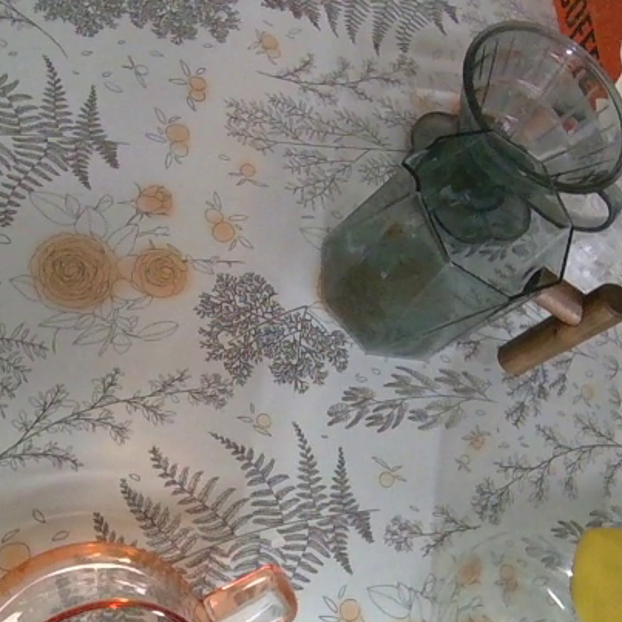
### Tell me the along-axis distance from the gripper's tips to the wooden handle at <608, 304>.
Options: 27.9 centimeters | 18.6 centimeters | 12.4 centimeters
18.6 centimeters

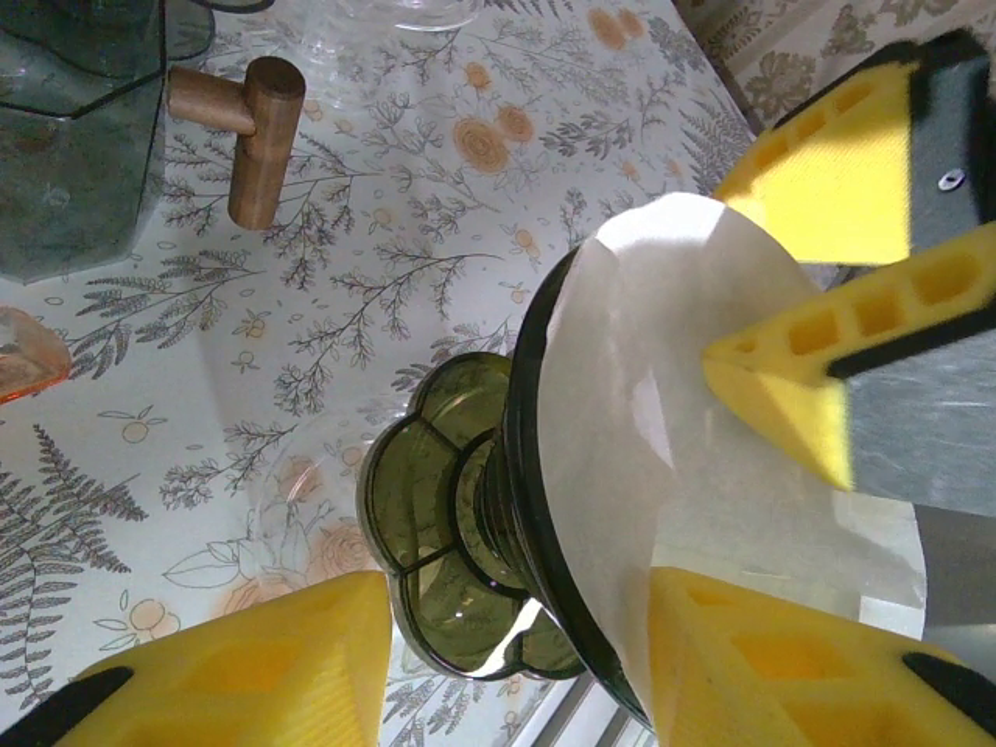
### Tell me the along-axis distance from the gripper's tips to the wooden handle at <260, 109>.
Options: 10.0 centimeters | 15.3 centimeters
15.3 centimeters

